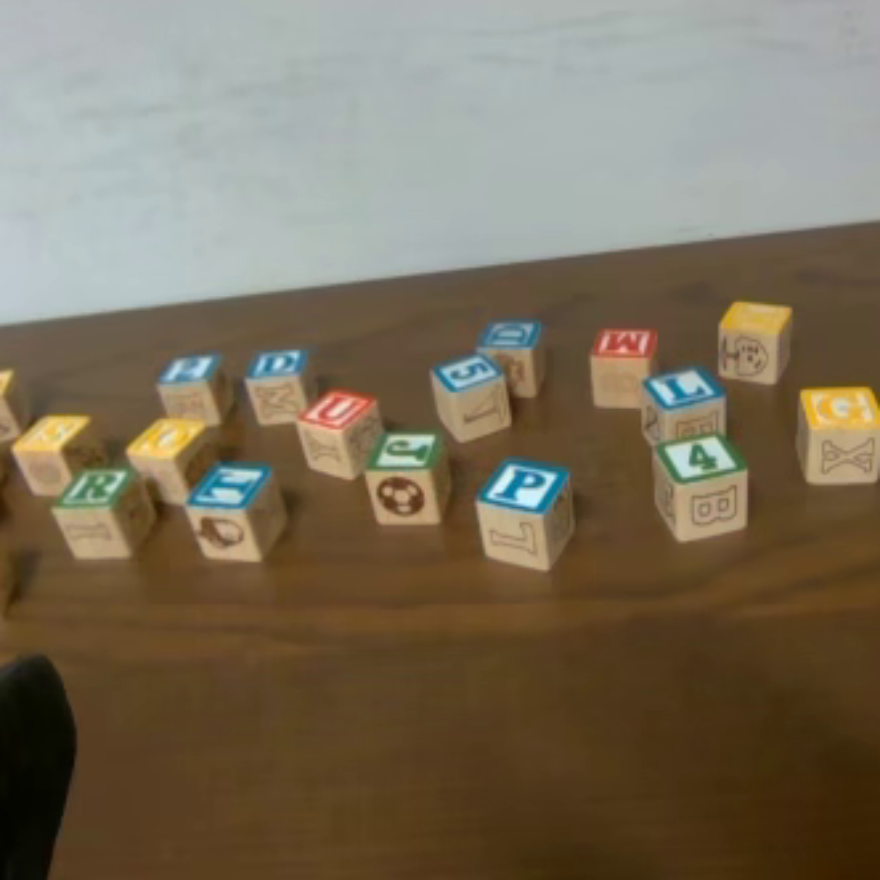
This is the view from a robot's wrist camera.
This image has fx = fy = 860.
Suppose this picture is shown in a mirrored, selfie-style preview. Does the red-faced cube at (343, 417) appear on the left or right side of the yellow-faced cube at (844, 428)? right
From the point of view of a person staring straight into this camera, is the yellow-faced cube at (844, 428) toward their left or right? left
